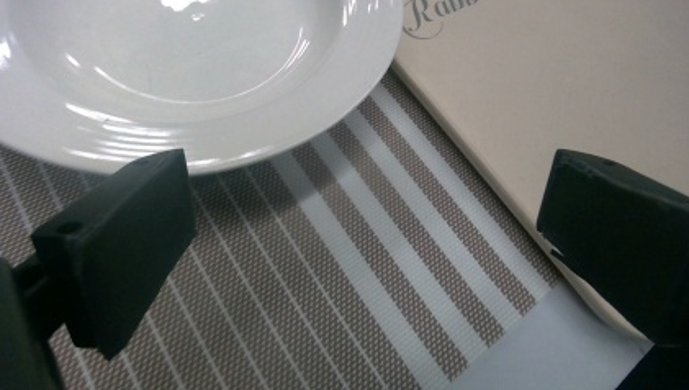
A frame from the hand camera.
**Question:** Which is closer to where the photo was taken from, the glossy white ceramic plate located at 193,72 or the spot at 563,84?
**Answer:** Between the glossy white ceramic plate located at 193,72 and the spot at 563,84, the one more in the foreground is the glossy white ceramic plate located at 193,72.

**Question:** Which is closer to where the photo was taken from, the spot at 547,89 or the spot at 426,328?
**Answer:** Between the spot at 547,89 and the spot at 426,328, the one more in the foreground is the spot at 426,328.

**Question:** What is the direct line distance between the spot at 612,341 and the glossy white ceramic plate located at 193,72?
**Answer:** Measured point to point, the spot at 612,341 and the glossy white ceramic plate located at 193,72 are 9.4 inches apart.

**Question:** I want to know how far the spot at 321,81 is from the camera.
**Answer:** The scene depth at the spot at 321,81 is 6.4 inches.

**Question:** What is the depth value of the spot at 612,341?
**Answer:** The z-distance from the camera to the spot at 612,341 is 6.4 inches.

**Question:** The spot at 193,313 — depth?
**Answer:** The spot at 193,313 has a depth from the camera of 5.6 inches.

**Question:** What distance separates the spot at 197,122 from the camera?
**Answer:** In this image, the depth of the spot at 197,122 is roughly 5.9 inches.

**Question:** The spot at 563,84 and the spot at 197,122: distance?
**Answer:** In the real scene, the spot at 563,84 and the spot at 197,122 are separated by 8.3 inches, point to point.

